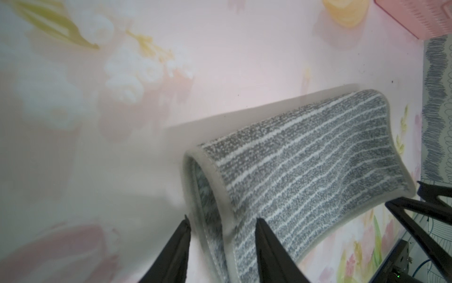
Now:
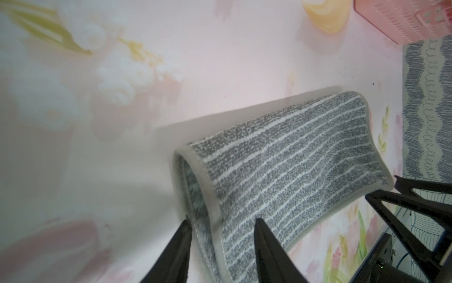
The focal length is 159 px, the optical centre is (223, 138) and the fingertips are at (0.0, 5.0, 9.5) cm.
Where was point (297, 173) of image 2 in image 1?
[312, 177]
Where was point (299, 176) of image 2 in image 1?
[314, 180]
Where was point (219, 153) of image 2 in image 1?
[233, 155]
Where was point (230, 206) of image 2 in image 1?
[243, 213]
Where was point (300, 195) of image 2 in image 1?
[315, 200]
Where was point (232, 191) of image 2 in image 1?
[246, 197]
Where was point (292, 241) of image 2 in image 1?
[306, 249]
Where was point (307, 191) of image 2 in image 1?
[322, 196]
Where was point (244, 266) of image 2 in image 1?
[256, 274]
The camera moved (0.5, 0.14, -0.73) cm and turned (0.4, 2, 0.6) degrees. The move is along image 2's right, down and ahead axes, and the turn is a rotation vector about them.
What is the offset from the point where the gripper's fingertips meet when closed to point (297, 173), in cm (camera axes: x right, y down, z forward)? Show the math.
Same point in image 1: (312, 177)
Lens distortion: small
Without the rotation = (312, 177) rotated by (-0.4, -2, -0.6) degrees = (305, 177)
Shift in x = 305 - 297 = 8 px, too small to triangulate
Depth: about 15.8 cm
Right of the camera: about 7.4 cm
Down from the camera: about 3.3 cm
Offset = (right, down, depth) - fingertips = (7.4, 3.3, 15.8) - (0.0, 5.0, 9.5) = (7.4, -1.7, 6.3) cm
Between the fingers? no
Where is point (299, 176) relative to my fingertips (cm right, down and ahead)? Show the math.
Same point in image 1: (314, 180)
Lens distortion: small
Without the rotation = (314, 180) rotated by (-0.4, -2, -0.6) degrees = (307, 179)
Shift in x = 307 - 299 = 8 px, too small to triangulate
Depth: about 16.0 cm
Right of the camera = (x - centre x) * depth / focal length = (299 - 223) * 16.0 / 159 = 7.6 cm
Down from the camera = (y - centre y) * depth / focal length = (176 - 138) * 16.0 / 159 = 3.8 cm
Offset = (right, down, depth) - fingertips = (7.6, 3.8, 16.0) - (0.0, 5.0, 9.5) = (7.6, -1.2, 6.5) cm
Between the fingers? no
